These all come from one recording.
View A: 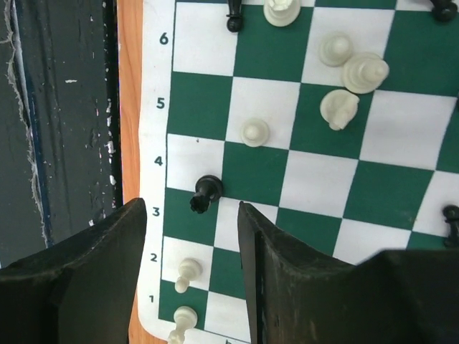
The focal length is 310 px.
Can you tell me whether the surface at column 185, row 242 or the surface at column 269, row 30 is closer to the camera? surface at column 269, row 30
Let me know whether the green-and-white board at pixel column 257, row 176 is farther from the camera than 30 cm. no
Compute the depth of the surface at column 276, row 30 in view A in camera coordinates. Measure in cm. 16.3
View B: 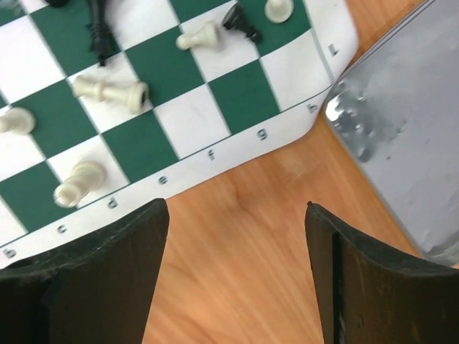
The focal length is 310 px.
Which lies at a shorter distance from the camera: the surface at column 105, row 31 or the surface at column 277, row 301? surface at column 105, row 31
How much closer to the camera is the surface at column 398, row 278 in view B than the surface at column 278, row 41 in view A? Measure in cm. 11.0
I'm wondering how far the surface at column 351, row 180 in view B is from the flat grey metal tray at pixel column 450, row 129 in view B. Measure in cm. 8.4
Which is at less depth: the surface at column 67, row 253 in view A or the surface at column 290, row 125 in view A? surface at column 67, row 253 in view A
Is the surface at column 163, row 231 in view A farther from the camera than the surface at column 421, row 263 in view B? yes
